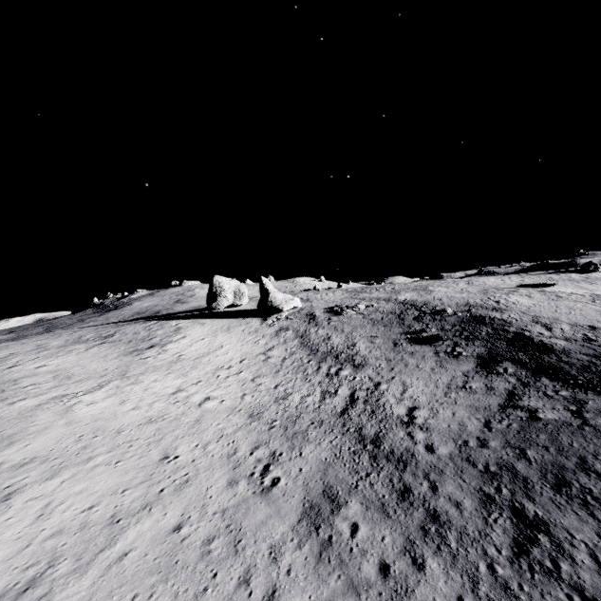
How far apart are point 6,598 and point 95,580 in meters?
2.25

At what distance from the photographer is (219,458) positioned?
16.3m

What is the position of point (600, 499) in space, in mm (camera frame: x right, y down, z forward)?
(10501, 7002, 10610)

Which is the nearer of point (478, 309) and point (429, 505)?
point (429, 505)

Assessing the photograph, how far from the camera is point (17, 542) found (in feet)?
35.0

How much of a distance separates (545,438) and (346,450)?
9637mm

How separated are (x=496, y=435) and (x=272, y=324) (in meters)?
31.3

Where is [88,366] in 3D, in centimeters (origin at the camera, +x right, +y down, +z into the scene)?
(-2041, 648, 2933)

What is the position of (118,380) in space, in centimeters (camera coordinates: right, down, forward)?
(-1597, 705, 2665)

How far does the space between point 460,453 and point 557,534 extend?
205 inches

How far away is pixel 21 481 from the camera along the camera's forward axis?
14.0 meters

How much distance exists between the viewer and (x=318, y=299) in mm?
56557

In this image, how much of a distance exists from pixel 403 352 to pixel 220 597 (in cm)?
2508

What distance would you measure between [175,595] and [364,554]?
572cm

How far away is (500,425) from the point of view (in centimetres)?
1648

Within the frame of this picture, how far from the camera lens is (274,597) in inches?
334

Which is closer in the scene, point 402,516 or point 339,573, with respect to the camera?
point 339,573

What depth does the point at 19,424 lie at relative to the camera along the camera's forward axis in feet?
62.6

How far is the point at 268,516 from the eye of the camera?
11.8 meters

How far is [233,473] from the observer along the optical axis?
587 inches

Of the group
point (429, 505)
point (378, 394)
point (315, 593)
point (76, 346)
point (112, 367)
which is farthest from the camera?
point (76, 346)

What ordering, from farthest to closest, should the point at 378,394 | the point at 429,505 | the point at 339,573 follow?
the point at 378,394, the point at 429,505, the point at 339,573

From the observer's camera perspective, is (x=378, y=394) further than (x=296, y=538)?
Yes
